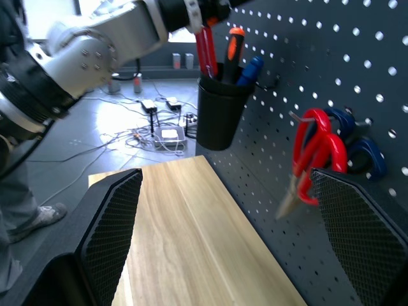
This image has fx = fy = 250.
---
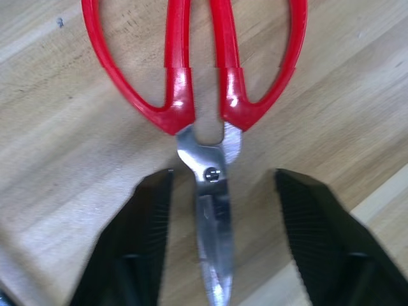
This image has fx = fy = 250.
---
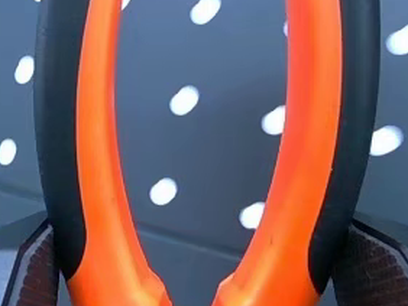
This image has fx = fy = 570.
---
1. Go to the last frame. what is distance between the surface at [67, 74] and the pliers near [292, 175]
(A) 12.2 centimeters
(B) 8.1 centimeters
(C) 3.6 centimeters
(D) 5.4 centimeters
C
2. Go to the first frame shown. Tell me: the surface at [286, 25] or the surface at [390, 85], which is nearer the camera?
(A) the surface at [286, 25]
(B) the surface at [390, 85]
B
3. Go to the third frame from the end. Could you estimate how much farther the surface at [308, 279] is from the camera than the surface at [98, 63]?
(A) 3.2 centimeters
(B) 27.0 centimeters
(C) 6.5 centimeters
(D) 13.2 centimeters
D
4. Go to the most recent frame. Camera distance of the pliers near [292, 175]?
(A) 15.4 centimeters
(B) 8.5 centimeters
B
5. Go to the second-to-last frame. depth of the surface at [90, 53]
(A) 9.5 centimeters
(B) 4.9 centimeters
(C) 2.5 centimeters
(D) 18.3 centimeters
A
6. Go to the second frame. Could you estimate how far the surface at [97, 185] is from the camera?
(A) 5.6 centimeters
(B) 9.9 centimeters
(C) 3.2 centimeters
B
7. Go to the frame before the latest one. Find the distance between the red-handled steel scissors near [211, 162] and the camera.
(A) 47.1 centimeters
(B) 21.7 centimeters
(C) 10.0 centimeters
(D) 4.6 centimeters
C
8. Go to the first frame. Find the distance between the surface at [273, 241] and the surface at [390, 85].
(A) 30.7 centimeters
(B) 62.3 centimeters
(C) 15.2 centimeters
A
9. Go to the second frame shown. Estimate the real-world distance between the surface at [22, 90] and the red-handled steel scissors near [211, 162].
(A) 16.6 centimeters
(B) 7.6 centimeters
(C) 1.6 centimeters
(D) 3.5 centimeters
B
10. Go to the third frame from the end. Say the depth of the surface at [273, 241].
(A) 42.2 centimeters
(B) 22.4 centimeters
A
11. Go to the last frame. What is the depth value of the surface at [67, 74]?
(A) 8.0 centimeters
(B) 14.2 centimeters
A
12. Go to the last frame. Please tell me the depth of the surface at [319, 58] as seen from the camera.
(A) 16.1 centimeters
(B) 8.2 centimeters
B
